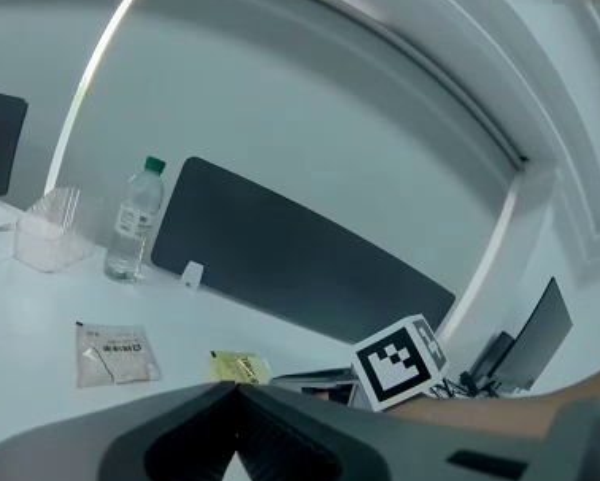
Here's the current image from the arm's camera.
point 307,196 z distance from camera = 79.2 centimetres
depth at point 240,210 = 45.6 centimetres
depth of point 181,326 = 32.1 centimetres
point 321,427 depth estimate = 5.9 centimetres
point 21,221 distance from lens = 20.8 centimetres
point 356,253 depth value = 54.5 centimetres
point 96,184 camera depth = 59.6 centimetres
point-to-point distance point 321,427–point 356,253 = 50.0 centimetres
